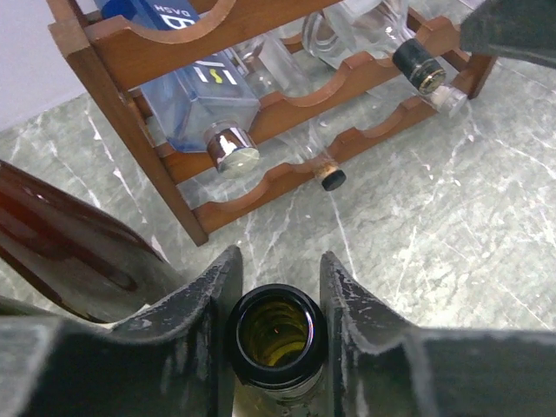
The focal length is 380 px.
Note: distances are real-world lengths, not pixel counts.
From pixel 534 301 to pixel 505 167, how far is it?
16.9 centimetres

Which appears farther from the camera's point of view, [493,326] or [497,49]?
[493,326]

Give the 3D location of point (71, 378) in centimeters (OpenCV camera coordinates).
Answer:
(-2.1, 1.7, 3.9)

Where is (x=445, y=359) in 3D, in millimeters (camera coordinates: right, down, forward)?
(15, 13, 32)

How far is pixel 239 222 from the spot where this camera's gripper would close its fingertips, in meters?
0.298

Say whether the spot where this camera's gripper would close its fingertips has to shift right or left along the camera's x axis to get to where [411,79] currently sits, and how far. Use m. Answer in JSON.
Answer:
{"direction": "right", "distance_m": 0.122}

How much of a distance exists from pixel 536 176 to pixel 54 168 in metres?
0.611

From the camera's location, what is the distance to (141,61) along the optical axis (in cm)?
23.0

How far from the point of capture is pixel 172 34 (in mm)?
235

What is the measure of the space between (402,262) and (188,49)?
0.983 ft

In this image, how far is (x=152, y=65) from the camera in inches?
9.30

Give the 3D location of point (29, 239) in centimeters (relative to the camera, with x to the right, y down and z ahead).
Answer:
(-13.2, 1.6, 20.6)

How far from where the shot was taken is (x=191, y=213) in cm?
37.6

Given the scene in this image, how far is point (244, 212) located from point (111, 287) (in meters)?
0.197

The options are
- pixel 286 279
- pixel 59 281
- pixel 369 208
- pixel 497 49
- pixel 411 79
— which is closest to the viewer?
pixel 497 49

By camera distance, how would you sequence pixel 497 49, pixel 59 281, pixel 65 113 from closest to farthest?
pixel 497 49 < pixel 59 281 < pixel 65 113

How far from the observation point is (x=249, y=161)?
11.02 inches

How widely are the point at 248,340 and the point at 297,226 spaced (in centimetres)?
32.3

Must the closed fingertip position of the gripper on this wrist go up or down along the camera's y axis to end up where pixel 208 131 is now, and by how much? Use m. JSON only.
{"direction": "up", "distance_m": 0.075}

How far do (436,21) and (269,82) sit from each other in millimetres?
187

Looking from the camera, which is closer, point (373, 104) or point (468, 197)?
point (468, 197)

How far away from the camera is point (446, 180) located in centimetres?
44.7

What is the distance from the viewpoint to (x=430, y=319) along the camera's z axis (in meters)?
0.372

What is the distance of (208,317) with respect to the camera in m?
0.080

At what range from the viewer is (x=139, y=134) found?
26.8 cm

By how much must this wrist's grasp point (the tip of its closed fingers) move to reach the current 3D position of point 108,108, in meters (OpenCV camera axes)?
(-0.108, -0.081, 0.090)
